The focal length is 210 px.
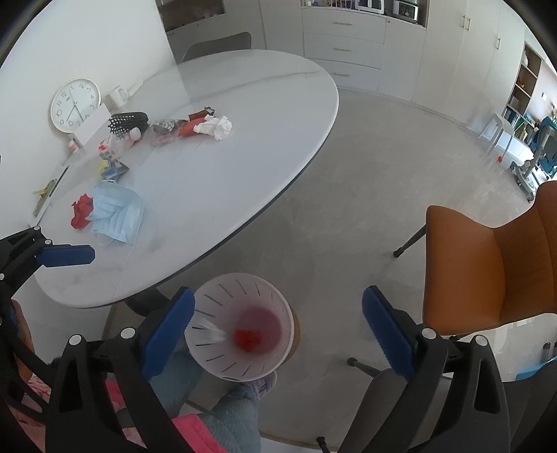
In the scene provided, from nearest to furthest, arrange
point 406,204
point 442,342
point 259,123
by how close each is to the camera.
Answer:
point 442,342, point 259,123, point 406,204

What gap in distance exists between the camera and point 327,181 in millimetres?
1266

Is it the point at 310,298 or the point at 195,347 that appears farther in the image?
the point at 310,298

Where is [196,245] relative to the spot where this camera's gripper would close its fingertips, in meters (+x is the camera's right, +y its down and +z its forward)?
(-0.113, -0.015, 0.150)

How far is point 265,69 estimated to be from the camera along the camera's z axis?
581mm

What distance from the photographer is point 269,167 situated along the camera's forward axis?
1.097 feet

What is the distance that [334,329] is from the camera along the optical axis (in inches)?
34.22

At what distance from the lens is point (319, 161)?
53.17 inches

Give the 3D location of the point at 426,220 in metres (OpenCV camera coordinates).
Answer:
(0.522, -0.030, 0.624)

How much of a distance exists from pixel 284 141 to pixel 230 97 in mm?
266

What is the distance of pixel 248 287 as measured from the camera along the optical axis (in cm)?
54.1

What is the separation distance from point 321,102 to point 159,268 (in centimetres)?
46.6

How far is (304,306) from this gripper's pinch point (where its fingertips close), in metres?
0.88

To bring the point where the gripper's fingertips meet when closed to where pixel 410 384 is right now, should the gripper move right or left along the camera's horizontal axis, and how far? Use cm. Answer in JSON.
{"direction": "right", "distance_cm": 4.0}

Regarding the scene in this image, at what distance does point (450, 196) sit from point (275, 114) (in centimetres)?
142.5

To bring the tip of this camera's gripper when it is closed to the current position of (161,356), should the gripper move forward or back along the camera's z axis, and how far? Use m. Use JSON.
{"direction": "back", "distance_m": 0.061}

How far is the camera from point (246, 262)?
1065mm

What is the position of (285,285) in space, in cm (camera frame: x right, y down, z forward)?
(3.8, 26.5, 99.4)

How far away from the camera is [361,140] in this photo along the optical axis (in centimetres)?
142.9

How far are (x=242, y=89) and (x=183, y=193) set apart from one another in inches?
15.01

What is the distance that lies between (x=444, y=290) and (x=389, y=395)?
1.113 feet

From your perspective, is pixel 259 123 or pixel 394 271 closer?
pixel 259 123

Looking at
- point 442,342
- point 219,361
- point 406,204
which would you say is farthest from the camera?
point 406,204

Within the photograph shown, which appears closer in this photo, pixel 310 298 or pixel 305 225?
pixel 310 298

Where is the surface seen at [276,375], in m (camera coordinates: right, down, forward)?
(-0.005, 0.639, 0.787)

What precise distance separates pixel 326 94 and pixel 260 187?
0.34 metres

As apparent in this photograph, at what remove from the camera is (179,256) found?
27.3cm
